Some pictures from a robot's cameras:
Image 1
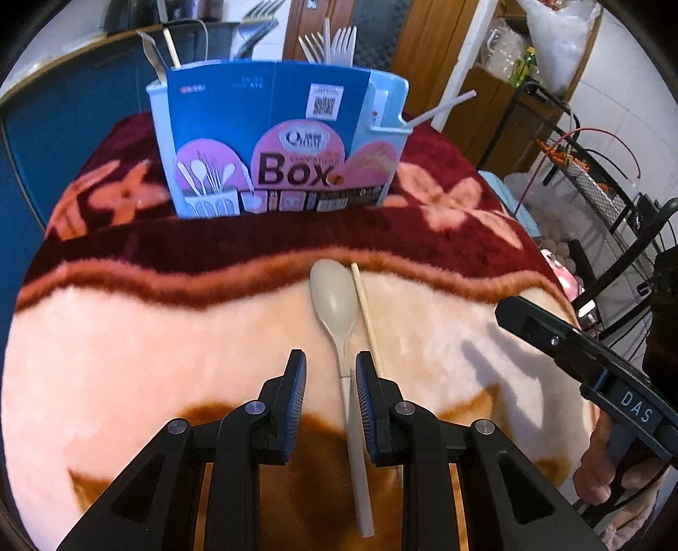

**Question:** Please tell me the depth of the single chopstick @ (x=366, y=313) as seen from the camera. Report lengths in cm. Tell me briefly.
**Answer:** 15.7cm or so.

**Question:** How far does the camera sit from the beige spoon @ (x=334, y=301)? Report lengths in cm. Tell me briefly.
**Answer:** I'd estimate 15.1cm.

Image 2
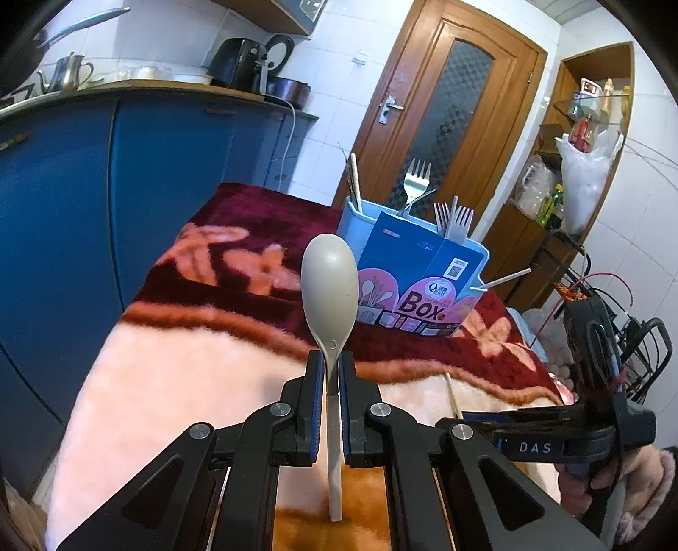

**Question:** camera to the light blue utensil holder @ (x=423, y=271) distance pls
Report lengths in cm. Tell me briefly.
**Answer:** Looks like 23.9cm.

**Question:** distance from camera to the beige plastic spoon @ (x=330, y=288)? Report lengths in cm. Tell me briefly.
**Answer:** 11.3cm, roughly.

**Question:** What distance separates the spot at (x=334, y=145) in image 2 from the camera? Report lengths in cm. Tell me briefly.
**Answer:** About 137.5cm.

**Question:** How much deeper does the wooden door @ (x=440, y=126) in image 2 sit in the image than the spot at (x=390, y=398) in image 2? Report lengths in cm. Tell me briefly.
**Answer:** I'd say 95.7cm.

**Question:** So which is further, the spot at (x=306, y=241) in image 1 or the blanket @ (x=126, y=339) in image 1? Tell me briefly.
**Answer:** Farther: the spot at (x=306, y=241) in image 1

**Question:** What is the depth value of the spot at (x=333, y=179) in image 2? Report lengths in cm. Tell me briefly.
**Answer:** Somewhere near 149.0cm.

